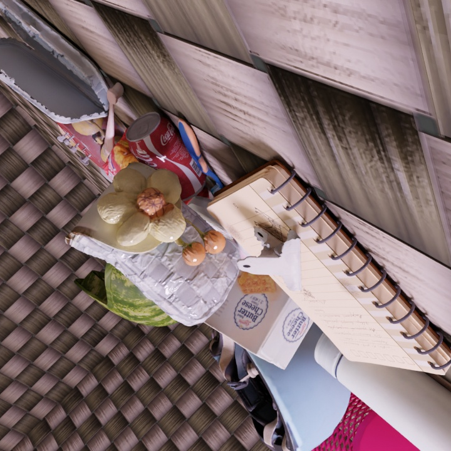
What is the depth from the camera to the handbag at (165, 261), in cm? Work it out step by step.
Edge pixels: (94, 201), (228, 295)
Physical span parallel to the image plane ≈ 16.9 cm
Apparent span = sqrt((228 - 94)^2 + (295 - 201)^2) = 164 px
Focal length ≈ 570 px
Depth = focal length * physical span / apparent span = 570 * 16.9 / 164 = 58.7 cm
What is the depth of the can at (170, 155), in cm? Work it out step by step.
Edge pixels: (135, 120), (200, 193)
Physical span parallel to the image plane ≈ 10.8 cm
Apparent span = sqrt((200 - 135)^2 + (193 - 120)^2) = 98 px
Depth = focal length * physical span / apparent span = 570 * 10.8 / 98 = 62.8 cm
